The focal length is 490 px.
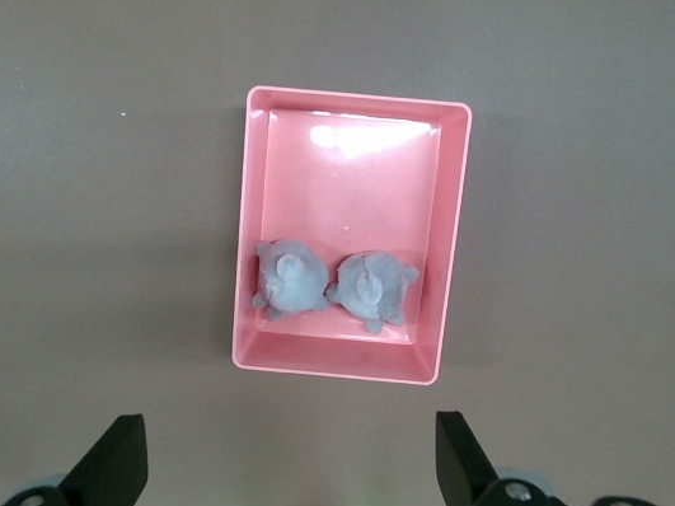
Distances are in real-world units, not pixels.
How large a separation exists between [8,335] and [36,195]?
205 millimetres

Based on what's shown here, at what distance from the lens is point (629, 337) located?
0.671 meters

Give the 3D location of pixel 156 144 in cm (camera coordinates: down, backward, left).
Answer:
(-14.0, -62.3, 23.3)

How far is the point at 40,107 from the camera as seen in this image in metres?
0.613

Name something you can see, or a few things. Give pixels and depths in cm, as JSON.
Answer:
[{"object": "pink bin", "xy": [352, 178], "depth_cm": 63.3}]

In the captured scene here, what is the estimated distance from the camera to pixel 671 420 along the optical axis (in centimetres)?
69.4

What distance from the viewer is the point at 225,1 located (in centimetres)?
58.9

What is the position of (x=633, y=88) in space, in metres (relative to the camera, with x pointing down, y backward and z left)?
(-0.203, -0.608, -0.365)

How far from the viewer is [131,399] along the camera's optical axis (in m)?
0.691

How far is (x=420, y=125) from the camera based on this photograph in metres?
0.617

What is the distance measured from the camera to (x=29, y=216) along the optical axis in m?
0.641

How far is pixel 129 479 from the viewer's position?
13.7cm

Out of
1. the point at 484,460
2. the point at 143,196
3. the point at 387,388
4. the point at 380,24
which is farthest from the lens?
the point at 387,388

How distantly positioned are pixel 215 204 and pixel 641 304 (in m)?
0.579

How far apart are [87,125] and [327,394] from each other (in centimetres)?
48.1

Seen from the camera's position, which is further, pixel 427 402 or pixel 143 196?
pixel 427 402

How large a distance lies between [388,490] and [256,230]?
0.421 m
